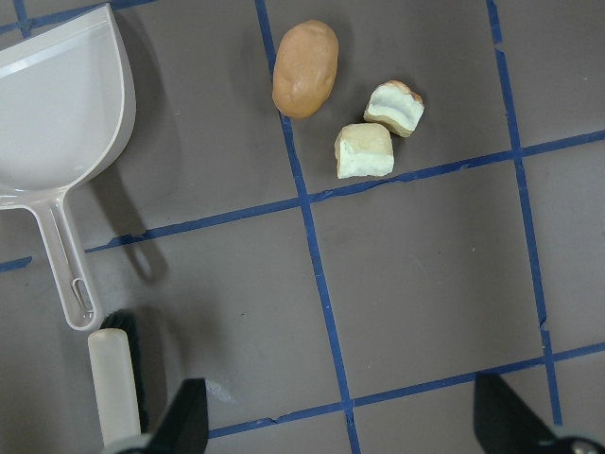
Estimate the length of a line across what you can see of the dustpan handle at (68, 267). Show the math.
Real span: about 12.7 cm
Edge pixels: (46, 200), (89, 329)
Span in the image = sqrt((89 - 46)^2 + (329 - 200)^2) = 136 px
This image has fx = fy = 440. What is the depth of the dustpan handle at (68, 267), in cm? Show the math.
Distance from the camera = focal length * real span / span in the image = 440 * 12.7 / 136 = 41.1 cm
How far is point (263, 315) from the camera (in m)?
0.49
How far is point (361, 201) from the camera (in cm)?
47.6
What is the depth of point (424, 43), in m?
0.46
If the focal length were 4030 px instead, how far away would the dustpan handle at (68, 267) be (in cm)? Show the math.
Distance from the camera = focal length * real span / span in the image = 4030 * 12.7 / 136 = 376.3 cm
